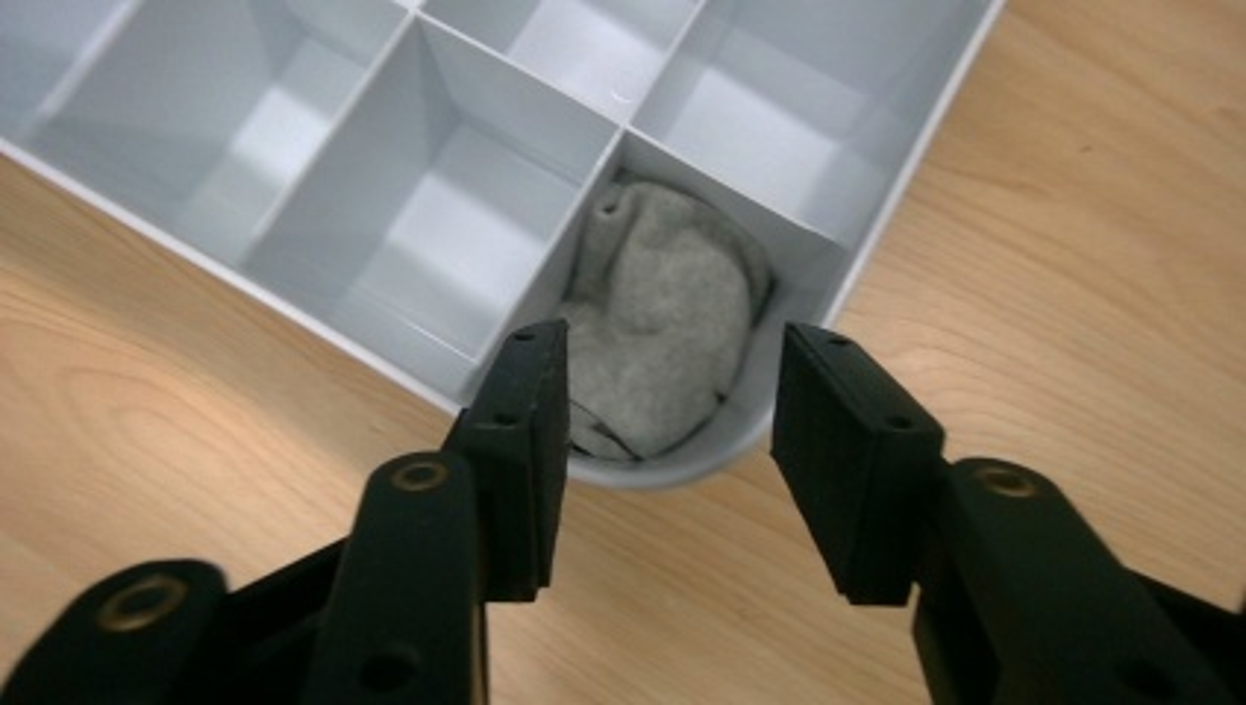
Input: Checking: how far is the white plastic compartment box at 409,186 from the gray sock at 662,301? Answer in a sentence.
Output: The Euclidean distance from the white plastic compartment box at 409,186 to the gray sock at 662,301 measures 9.3 cm.
